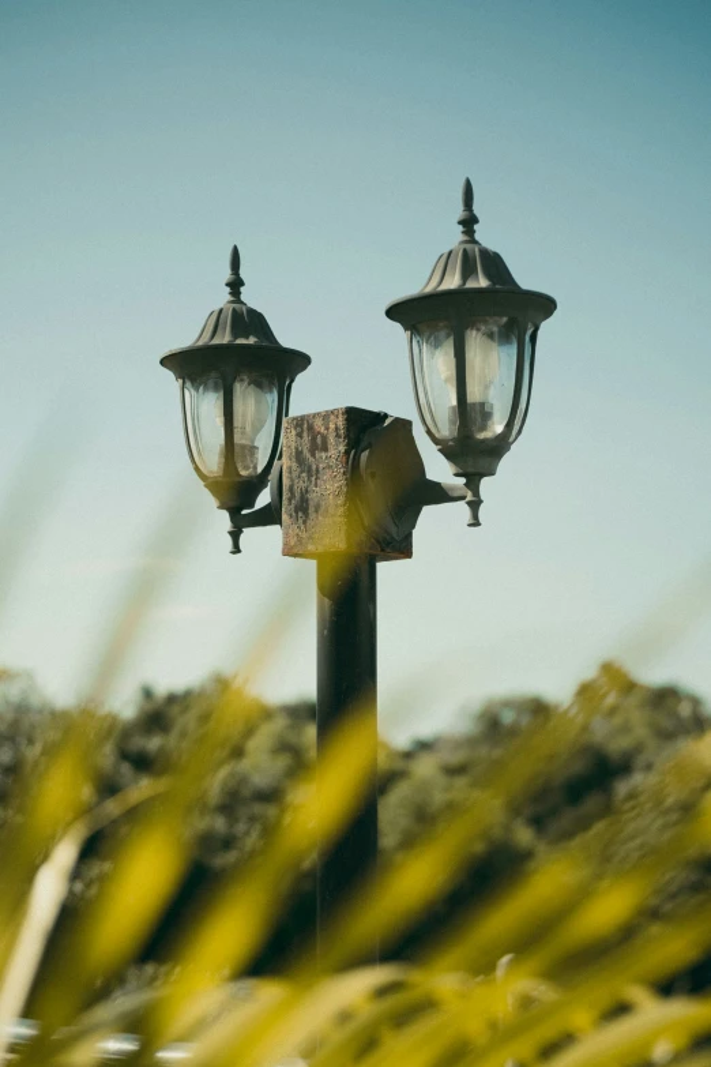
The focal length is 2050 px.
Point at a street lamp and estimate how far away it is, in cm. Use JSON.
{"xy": [362, 462], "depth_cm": 254.3}
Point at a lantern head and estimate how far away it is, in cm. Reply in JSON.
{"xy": [234, 397], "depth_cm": 291.8}
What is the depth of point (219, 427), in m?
2.914
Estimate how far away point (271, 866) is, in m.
1.273
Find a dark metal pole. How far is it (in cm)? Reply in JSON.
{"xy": [338, 703], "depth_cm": 244.3}
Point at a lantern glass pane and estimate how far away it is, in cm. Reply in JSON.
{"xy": [491, 374], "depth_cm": 267.3}
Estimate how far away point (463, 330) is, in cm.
266.6
